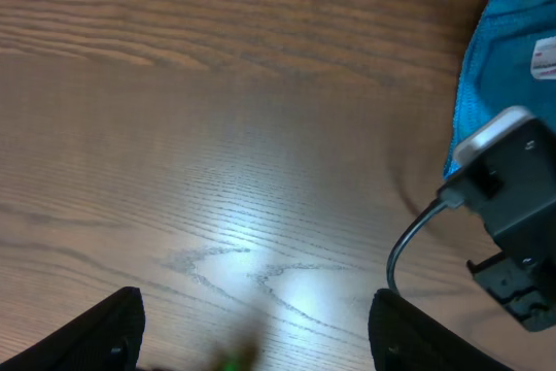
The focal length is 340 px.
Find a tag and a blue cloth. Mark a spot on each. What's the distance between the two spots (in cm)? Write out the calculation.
Tag: pixel (549, 70), depth: about 26.1 cm
Blue cloth: pixel (498, 86), depth: about 27.4 cm
Offset across the image: about 3.1 cm
Depth offset = 27.4 - 26.1 = 1.3 cm
Total distance = sqrt(offset across the image^2 + depth offset^2) = sqrt(3.1^2 + 1.3^2) = 3.4 cm
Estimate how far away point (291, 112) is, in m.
0.321
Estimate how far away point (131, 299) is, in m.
0.090
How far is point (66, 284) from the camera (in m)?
0.438
